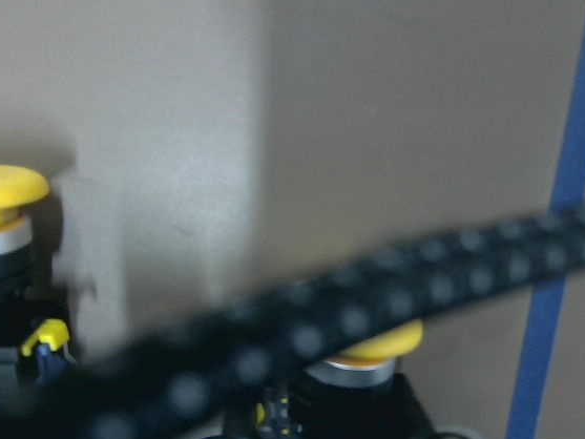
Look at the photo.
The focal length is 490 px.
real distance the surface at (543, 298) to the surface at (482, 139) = 5.5 cm
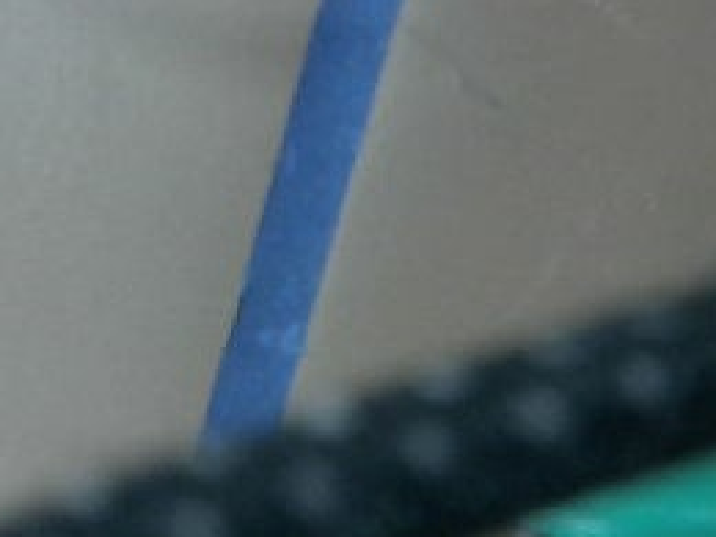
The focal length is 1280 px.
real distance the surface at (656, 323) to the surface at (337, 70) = 5.3 cm
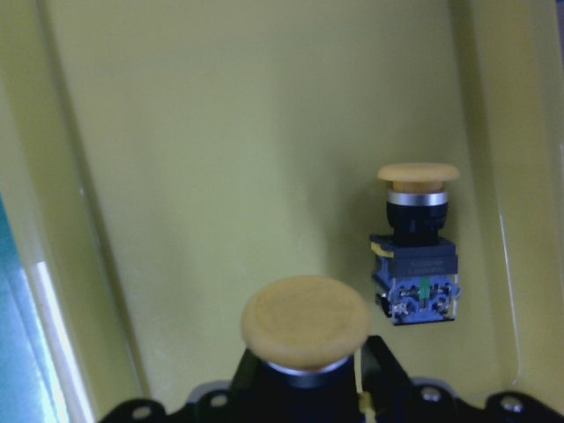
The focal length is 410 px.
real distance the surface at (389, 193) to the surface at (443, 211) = 2.7 cm
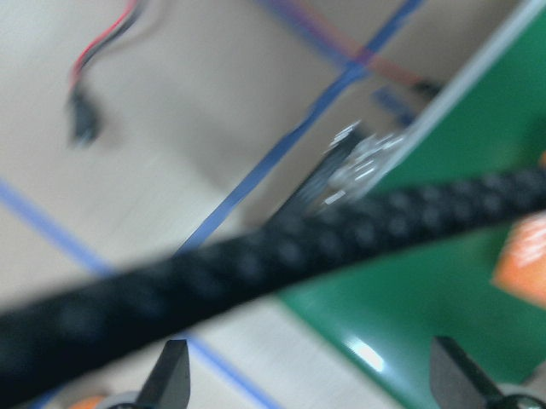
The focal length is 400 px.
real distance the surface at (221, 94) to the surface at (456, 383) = 22.8 cm
